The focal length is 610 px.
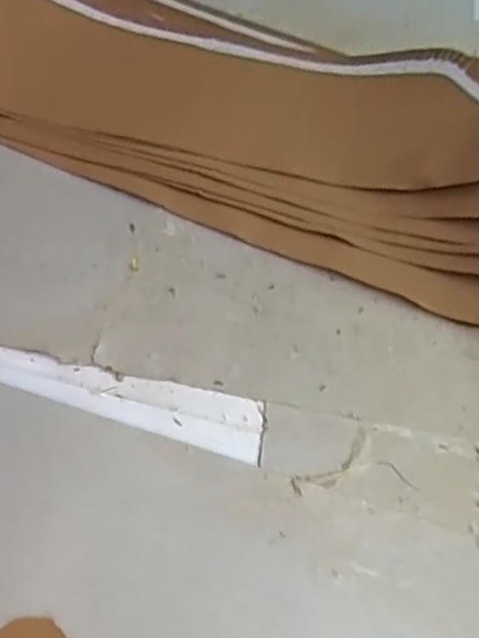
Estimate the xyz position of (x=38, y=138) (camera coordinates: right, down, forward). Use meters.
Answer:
(-0.119, -0.104, 0.372)

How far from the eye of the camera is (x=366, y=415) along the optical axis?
11.62 inches

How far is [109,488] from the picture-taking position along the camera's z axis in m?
0.248

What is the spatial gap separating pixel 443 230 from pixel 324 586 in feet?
0.699

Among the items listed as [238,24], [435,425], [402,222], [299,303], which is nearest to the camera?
[435,425]

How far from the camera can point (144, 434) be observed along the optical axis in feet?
0.876

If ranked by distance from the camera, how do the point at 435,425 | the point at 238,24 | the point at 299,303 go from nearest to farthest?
1. the point at 435,425
2. the point at 299,303
3. the point at 238,24

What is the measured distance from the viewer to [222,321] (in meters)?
0.317

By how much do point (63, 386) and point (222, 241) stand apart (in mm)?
129

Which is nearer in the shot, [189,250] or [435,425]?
[435,425]

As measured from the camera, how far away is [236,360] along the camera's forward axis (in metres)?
0.302

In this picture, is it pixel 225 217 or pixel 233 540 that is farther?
pixel 225 217

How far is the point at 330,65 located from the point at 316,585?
337mm

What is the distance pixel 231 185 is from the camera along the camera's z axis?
1.231 feet

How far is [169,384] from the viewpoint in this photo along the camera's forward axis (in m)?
0.287

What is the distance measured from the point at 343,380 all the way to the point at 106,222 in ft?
0.507

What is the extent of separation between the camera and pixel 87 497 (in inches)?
9.59

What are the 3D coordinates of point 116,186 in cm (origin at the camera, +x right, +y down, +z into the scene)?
(-7.3, -7.5, 37.1)

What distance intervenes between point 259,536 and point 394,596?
0.058 meters

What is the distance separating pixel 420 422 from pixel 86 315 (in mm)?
169

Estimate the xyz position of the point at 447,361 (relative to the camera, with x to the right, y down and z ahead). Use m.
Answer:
(0.104, 0.024, 0.328)

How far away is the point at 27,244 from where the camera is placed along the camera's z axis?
0.327 m

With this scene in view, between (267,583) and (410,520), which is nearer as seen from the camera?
(267,583)
